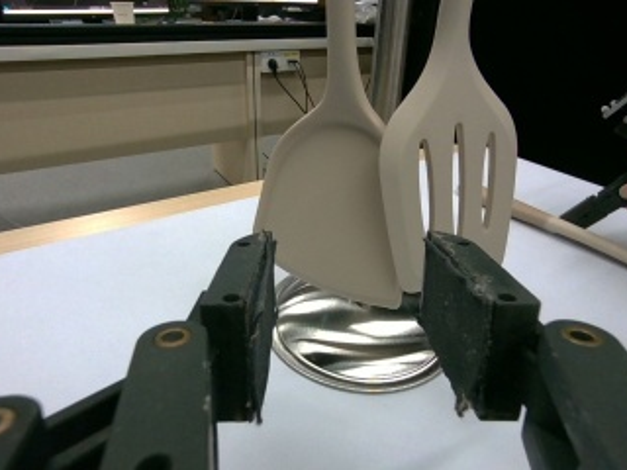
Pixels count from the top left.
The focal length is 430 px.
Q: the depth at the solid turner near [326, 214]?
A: 21 centimetres.
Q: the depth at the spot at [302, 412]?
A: 25 centimetres.
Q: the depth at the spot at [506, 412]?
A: 8 centimetres.
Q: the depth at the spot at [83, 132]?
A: 130 centimetres.
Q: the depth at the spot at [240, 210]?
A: 47 centimetres.
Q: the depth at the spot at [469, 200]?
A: 20 centimetres.
